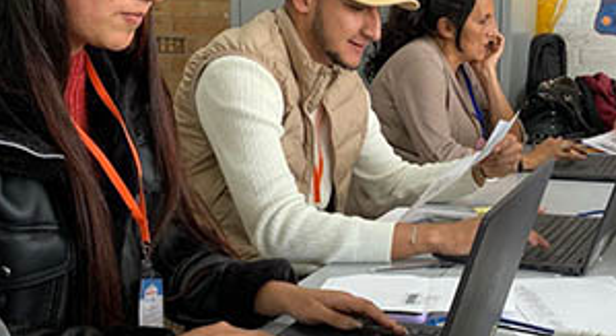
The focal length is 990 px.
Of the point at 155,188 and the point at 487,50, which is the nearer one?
the point at 155,188

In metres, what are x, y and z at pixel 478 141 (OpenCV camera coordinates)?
(0.62, -0.10, 3.56)

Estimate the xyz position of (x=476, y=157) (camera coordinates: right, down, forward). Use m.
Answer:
(0.35, -0.02, 2.04)

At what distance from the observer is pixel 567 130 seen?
4.20 m

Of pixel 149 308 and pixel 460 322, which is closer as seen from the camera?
pixel 460 322

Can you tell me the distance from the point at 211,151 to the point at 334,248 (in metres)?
0.48

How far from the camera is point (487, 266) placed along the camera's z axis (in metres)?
1.07

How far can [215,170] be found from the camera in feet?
7.34

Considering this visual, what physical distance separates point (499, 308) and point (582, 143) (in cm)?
209

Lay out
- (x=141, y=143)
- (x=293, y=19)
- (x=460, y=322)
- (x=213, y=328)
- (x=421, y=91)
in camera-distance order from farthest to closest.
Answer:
(x=421, y=91) > (x=293, y=19) > (x=141, y=143) > (x=213, y=328) > (x=460, y=322)

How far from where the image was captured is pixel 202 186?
2.24 m

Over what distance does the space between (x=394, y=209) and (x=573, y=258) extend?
32.2 inches

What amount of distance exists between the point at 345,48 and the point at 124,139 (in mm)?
901

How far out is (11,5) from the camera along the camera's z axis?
134cm

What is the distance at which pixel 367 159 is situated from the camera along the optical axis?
2.59 m

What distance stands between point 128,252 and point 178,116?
2.68 ft

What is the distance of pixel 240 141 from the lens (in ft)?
6.67

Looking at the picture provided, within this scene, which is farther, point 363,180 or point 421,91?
point 421,91

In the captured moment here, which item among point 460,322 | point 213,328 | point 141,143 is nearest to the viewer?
point 460,322

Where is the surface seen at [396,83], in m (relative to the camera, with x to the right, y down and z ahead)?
(0.30, -0.28, 3.33)

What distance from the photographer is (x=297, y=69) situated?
224 centimetres

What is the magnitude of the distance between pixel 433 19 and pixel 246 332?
2.49 meters

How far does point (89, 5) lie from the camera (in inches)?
55.1
